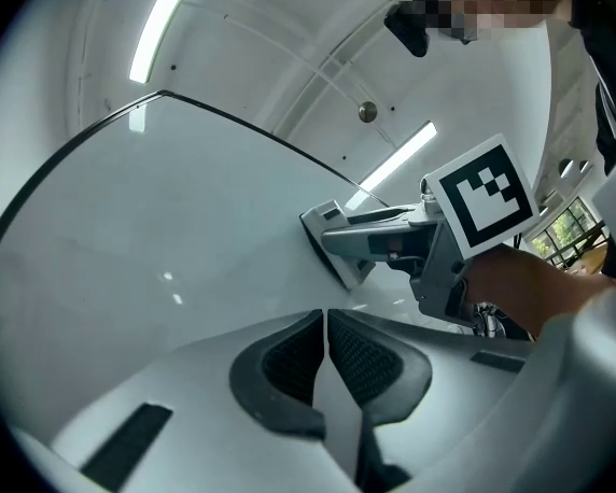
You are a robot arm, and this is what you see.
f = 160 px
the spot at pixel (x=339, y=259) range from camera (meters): 0.19
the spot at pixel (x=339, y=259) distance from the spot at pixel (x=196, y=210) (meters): 0.16
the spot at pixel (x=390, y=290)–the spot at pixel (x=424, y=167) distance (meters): 3.49
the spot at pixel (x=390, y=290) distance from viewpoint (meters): 0.27
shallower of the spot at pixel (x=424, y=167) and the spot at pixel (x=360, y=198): spot at pixel (x=360, y=198)
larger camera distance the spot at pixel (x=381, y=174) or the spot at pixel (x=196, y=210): spot at pixel (x=381, y=174)
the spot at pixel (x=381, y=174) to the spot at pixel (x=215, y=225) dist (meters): 1.94
